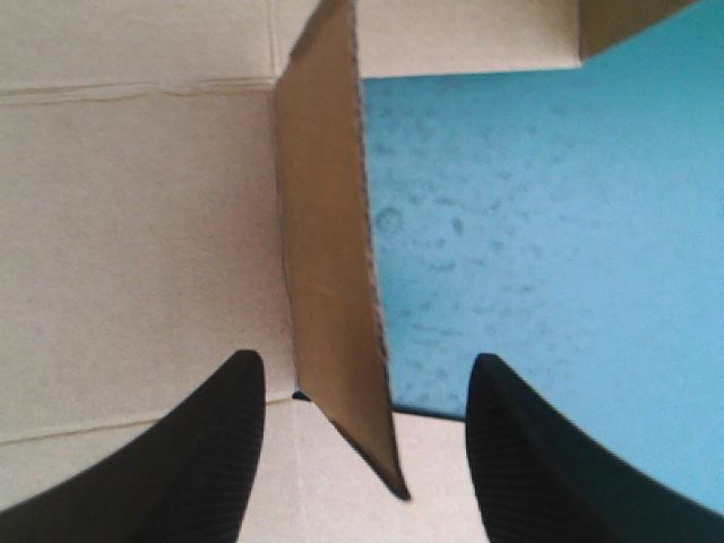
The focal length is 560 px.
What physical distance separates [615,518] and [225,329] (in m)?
0.132

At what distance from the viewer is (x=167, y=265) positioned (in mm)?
170

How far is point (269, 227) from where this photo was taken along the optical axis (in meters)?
0.174

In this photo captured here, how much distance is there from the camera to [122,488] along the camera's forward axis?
0.070m

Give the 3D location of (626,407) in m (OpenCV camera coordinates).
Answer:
(0.096, 0.059, 0.203)

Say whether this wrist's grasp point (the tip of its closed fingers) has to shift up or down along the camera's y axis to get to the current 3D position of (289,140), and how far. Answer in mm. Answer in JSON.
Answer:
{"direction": "up", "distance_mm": 62}

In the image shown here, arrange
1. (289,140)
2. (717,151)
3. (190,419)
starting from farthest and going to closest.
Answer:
(717,151) → (289,140) → (190,419)

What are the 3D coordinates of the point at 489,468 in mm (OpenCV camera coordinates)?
(24, 41, 104)

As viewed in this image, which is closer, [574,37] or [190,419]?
[190,419]

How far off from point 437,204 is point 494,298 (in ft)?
0.125

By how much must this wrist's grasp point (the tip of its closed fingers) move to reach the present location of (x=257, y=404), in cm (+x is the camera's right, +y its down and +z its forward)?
(-2.2, 0.0, -1.1)

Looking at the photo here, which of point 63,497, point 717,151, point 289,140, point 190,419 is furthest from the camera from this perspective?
point 717,151

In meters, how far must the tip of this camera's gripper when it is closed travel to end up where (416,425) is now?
0.075

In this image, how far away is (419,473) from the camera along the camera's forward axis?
0.629 feet

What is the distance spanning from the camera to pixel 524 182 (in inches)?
7.38

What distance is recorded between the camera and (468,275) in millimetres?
187

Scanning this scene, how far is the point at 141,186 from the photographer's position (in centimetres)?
16.6

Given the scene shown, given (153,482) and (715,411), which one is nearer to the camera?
(153,482)

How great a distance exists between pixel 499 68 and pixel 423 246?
6.3 cm

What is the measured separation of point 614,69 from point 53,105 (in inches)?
6.92

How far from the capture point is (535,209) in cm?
18.9

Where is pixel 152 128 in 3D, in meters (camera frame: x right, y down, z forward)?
(-0.061, -0.034, 0.165)

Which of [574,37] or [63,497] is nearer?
[63,497]

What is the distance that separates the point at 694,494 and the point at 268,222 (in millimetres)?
189

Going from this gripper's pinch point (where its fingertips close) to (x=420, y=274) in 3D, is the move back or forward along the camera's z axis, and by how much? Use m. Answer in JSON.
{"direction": "forward", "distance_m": 0.062}

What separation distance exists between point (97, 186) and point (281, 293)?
0.204ft

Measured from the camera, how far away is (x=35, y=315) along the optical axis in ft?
0.540
